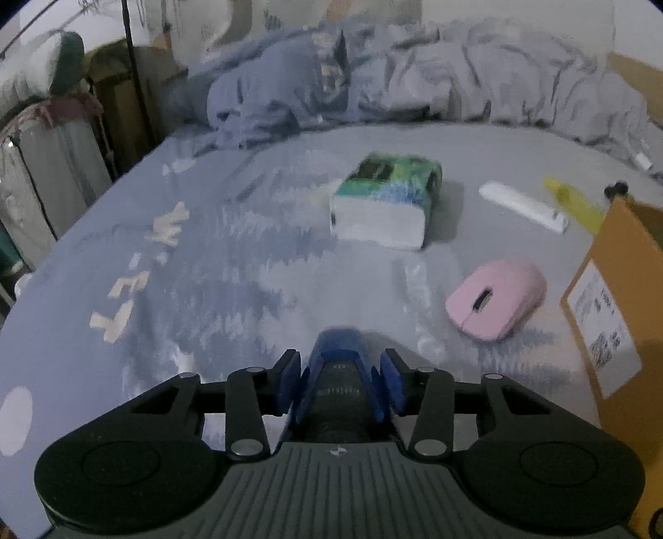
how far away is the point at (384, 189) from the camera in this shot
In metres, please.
About 0.278 m from the camera.
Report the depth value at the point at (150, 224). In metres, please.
About 0.372 m.
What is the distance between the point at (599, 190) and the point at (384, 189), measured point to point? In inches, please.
The distance is about 17.5 in.
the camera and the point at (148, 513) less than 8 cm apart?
Yes
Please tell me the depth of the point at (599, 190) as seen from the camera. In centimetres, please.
It's roughly 39.1 cm from the lens.
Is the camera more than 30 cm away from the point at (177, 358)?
No
